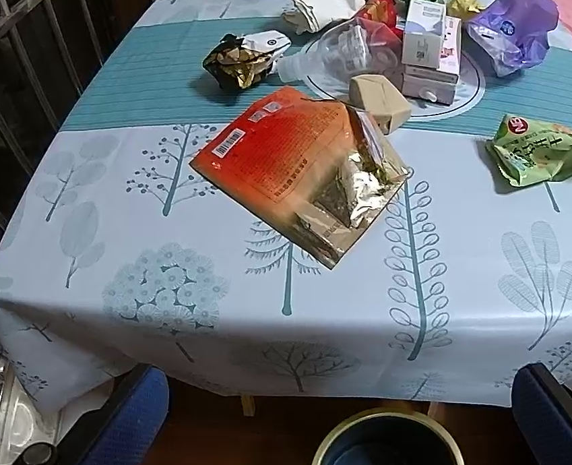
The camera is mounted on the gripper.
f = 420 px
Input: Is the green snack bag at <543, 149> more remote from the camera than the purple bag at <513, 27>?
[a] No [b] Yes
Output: a
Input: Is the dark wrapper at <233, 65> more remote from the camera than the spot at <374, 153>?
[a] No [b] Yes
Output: b
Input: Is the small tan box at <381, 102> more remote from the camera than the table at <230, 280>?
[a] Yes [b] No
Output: a
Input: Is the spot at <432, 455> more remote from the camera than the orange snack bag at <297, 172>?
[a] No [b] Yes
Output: b
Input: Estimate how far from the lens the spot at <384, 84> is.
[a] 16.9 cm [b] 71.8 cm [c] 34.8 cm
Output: c
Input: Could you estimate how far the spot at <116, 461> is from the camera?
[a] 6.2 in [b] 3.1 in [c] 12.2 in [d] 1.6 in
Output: b
